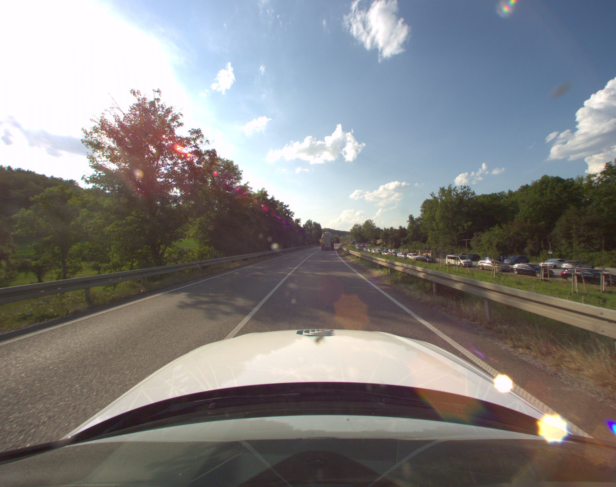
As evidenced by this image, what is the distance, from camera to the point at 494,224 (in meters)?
63.5

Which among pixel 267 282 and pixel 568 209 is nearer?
pixel 267 282

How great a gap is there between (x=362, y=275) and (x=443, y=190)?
2716 inches

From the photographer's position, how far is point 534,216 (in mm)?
48290

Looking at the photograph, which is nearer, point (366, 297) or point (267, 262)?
point (366, 297)

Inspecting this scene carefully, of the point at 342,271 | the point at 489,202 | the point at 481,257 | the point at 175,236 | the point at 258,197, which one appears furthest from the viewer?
the point at 489,202

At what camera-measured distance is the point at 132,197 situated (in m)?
15.5

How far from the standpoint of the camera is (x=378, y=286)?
811cm

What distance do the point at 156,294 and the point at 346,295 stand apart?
5980 millimetres

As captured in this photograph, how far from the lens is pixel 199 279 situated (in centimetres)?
1038

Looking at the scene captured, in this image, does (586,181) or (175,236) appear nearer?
(175,236)

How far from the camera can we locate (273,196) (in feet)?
116

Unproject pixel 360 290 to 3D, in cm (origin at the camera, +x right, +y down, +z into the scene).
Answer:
(160, 157, 761)

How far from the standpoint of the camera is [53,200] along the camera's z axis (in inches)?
1518

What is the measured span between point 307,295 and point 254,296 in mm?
1600

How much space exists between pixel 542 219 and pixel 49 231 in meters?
93.4

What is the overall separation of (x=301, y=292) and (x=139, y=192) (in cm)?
1455

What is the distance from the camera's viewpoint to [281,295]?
694cm

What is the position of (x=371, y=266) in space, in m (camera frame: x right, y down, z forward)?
(3.39, 1.41, 13.29)

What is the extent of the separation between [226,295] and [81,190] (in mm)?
14356

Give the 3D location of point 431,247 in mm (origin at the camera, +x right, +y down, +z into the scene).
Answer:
(36091, 1719, 69525)

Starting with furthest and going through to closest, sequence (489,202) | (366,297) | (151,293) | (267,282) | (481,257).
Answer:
(489,202), (481,257), (267,282), (151,293), (366,297)

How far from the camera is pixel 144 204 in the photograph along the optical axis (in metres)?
14.7
